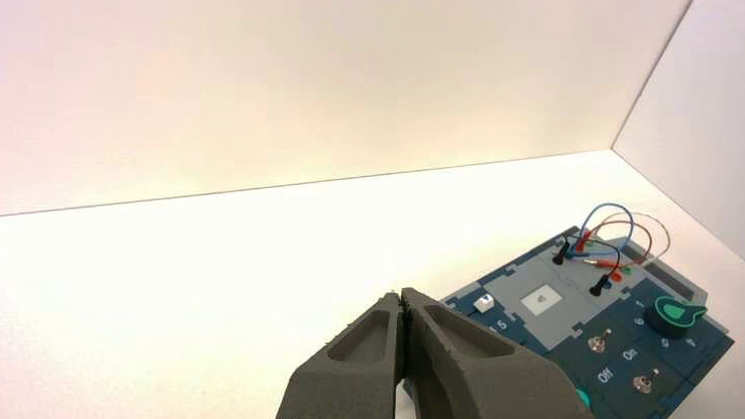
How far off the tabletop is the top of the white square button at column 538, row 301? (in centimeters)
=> It reaches 8.2 centimeters.
